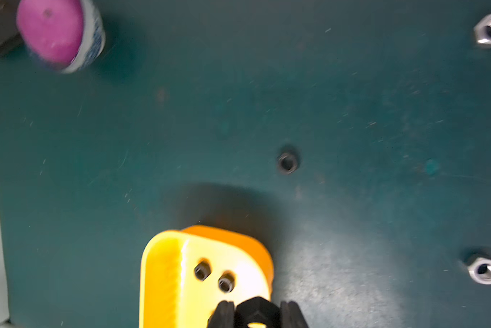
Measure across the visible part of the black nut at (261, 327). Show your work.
Actual size ≈ 1.6 cm
Endpoints: (234, 327), (281, 327)
Size in the image = 281 - 234 = 47 px
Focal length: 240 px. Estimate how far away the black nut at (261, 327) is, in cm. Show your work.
Depth = focal length · actual size / size in the image = 240 · 1.6 / 47 = 8.2 cm
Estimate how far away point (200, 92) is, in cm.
32.7
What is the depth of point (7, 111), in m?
0.456
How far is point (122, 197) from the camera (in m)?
0.385
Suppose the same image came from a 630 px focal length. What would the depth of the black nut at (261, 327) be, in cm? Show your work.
Depth = focal length · actual size / size in the image = 630 · 1.6 / 47 = 21.4 cm
